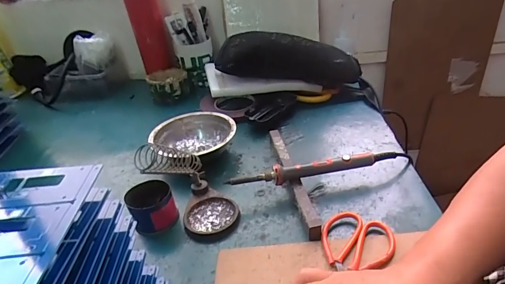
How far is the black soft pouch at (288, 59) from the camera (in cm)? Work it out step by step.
Edges: (217, 53), (361, 71)
Physical size ≈ 27.5 cm
Size in the image = √((361 − 217)² + (71 − 53)²) = 145 px
Focal length ≈ 330 px
Distance from the camera = focal length × physical size / size in the image = 330 × 27.5 / 145 = 62.6 cm
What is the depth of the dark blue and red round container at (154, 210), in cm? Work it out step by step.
Edges: (143, 181), (161, 231)
Physical size ≈ 6.4 cm
Size in the image = √((161 − 143)² + (231 − 181)²) = 53 px
Distance from the camera = focal length × physical size / size in the image = 330 × 6.4 / 53 = 39.8 cm
